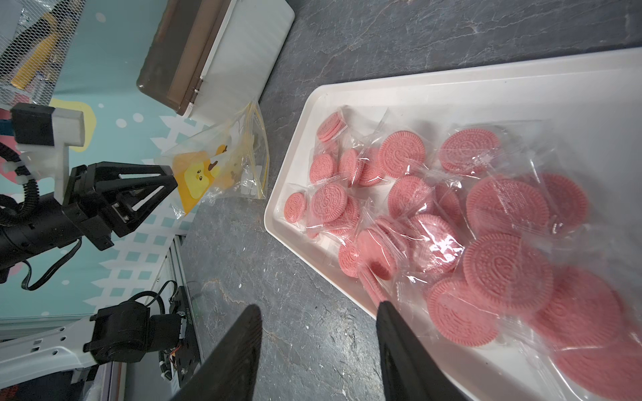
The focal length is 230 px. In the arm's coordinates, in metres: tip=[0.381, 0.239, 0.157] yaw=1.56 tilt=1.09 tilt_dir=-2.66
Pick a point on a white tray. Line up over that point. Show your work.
White tray: pixel (578, 92)
Spot straight below the gripper: (424, 315)
Offset right in the picture ≈ 0.135 m
Offset up in the picture ≈ 0.138 m
Picture right, in the arm's axes = (cos(yaw), sin(yaw)) = (cos(1.56), sin(1.56)) = (0.011, 1.000)
Picture up, in the arm's axes = (-sin(yaw), cos(yaw)) = (-1.000, 0.011)
Move = offset right · picture right + offset up · picture up = 0.135 · (0.011, 1.000) + 0.138 · (-1.000, 0.011) = (-0.137, 0.137) m
Goal = tip + move = (0.381, 0.239) + (-0.137, 0.137) = (0.244, 0.376) m
Distance to move = √((-0.137)² + 0.137²) = 0.194 m
Lined up to begin with (within 0.02 m)? 0.194 ≥ 0.02, so no
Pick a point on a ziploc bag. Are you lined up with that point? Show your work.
Ziploc bag: pixel (215, 167)
Spot straight below the gripper: (424, 315)
Offset right in the picture ≈ -0.248 m
Offset up in the picture ≈ 0.186 m
Picture right, in the arm's axes = (cos(yaw), sin(yaw)) = (cos(1.56), sin(1.56)) = (0.011, 1.000)
Picture up, in the arm's axes = (-sin(yaw), cos(yaw)) = (-1.000, 0.011)
Move = offset right · picture right + offset up · picture up = -0.248 · (0.011, 1.000) + 0.186 · (-1.000, 0.011) = (-0.189, -0.246) m
Goal = tip + move = (0.381, 0.239) + (-0.189, -0.246) = (0.192, -0.007) m
Distance to move = √((-0.189)² + (-0.246)²) = 0.310 m
Lined up (within 0.02 m)? 0.310 ≥ 0.02, so no
